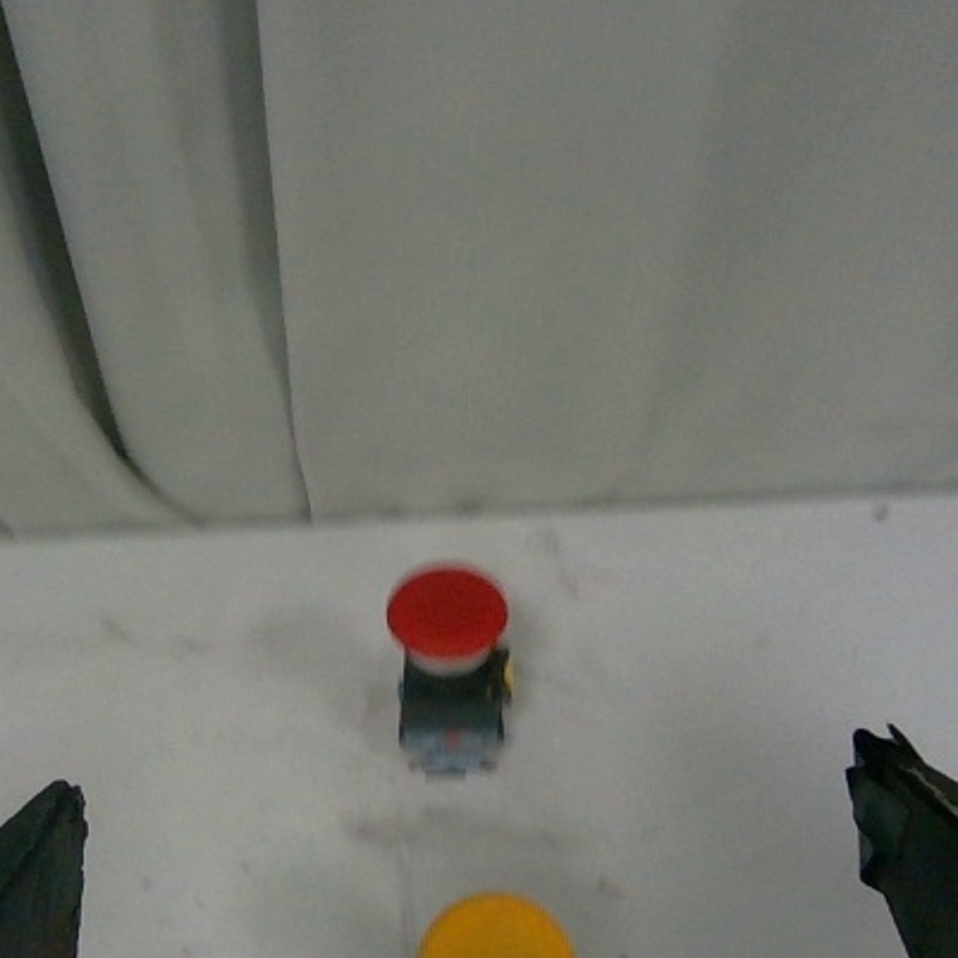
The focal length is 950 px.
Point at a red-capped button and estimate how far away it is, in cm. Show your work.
Pixel: (445, 610)
Edge pixels: (388, 612), (507, 612)
Apparent size = 507 − 388 = 119 px
Physical size ≈ 3.7 cm
Depth = focal length × physical size ÷ apparent size = 950 × 3.7 ÷ 119 = 29.5 cm
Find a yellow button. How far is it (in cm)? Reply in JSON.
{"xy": [493, 956], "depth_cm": 22.3}
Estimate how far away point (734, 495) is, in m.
0.41
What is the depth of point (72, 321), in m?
0.33
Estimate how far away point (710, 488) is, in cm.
40.7
